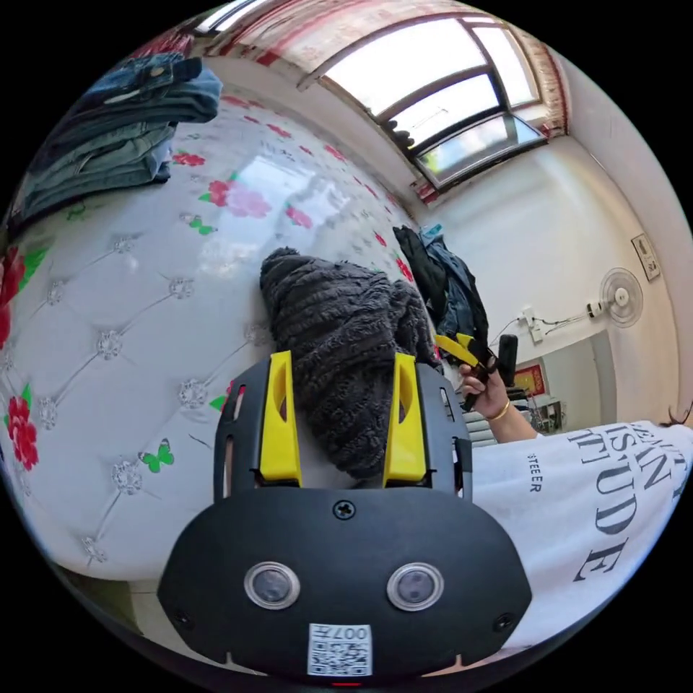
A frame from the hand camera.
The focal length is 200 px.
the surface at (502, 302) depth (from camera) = 5 feet
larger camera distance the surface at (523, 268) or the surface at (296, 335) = the surface at (523, 268)
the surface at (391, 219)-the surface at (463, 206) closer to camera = the surface at (391, 219)
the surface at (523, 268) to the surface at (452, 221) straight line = 3 feet
